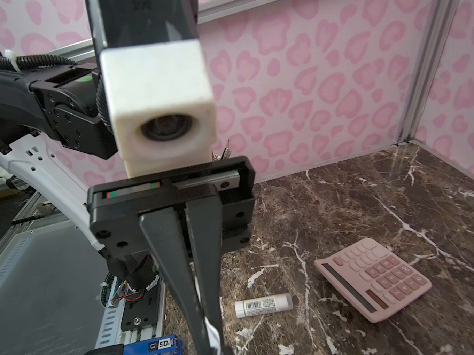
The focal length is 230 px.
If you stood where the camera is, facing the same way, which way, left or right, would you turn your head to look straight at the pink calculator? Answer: right
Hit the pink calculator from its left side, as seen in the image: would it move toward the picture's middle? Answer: no
